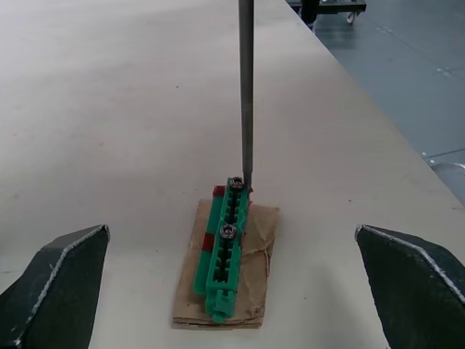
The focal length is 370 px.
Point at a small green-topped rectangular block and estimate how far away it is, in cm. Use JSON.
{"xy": [218, 267], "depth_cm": 11.0}
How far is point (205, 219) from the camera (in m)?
0.134
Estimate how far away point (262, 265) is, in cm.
11.6
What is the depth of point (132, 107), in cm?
19.1
